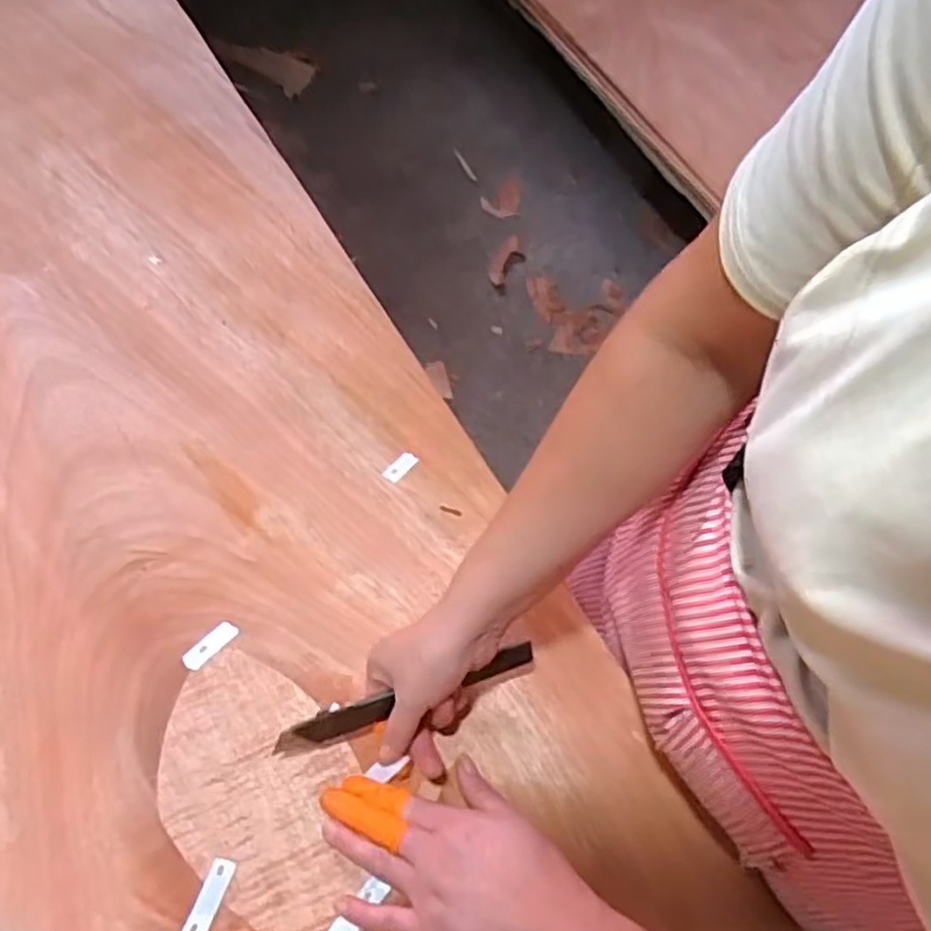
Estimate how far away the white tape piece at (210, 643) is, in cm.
51.4
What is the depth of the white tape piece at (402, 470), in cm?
60.6
